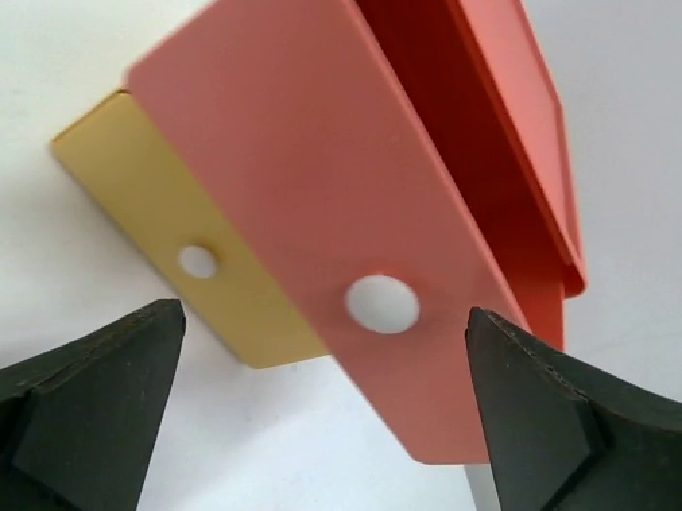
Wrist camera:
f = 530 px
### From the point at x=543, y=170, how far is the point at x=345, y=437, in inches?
11.0 inches

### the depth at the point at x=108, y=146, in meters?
0.272 meters

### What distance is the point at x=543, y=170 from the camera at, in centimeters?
24.2 centimeters

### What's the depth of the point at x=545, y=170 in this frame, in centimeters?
24.7 centimeters

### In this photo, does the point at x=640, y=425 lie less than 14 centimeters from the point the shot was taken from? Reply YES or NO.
YES

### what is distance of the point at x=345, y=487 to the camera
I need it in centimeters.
40.9 centimeters

